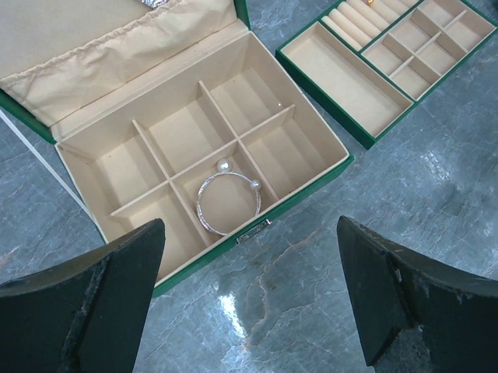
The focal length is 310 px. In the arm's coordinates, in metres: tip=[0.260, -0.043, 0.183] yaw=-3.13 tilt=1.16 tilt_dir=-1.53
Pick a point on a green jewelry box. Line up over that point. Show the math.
Green jewelry box: at (173, 93)
Spot straight below the gripper: (262, 251)
Offset right in the image ≈ -0.089 m
Offset up in the image ≈ 0.161 m
Image right, in the arm's axes = (cos(yaw), sin(yaw)) = (cos(-3.13), sin(-3.13)) = (-1.000, -0.012)
Image up, in the arm's axes = (-sin(yaw), cos(yaw)) = (0.012, -1.000)
Move = offset right × image right + offset up × image up = -0.089 × (-1.000, -0.012) + 0.161 × (0.012, -1.000) = (0.091, -0.160) m
Target = tip + move = (0.260, -0.043) + (0.091, -0.160) = (0.351, -0.203) m
Distance to move = √(0.091² + (-0.160)²) = 0.184 m
Lined up already (within 0.02 m)? 0.184 ≥ 0.02, so no
